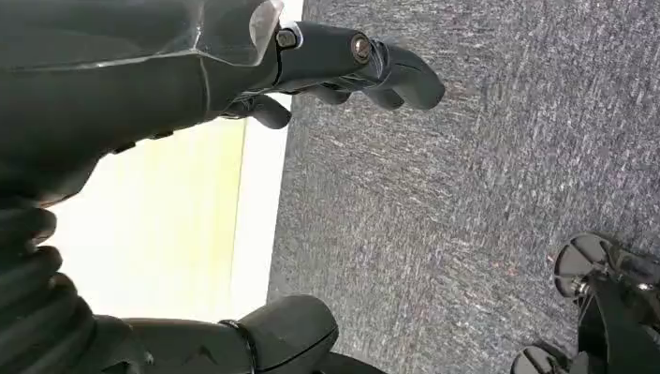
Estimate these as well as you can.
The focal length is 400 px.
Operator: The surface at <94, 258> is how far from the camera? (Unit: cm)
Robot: 76.8 centimeters
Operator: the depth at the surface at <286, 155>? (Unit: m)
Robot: 0.891 meters
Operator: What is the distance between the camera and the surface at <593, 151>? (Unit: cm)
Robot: 40.4 centimeters
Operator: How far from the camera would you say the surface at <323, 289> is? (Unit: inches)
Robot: 32.6 inches
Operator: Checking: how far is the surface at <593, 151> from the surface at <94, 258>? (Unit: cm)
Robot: 82.7 centimeters
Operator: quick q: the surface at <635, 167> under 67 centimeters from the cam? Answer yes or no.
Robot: Yes
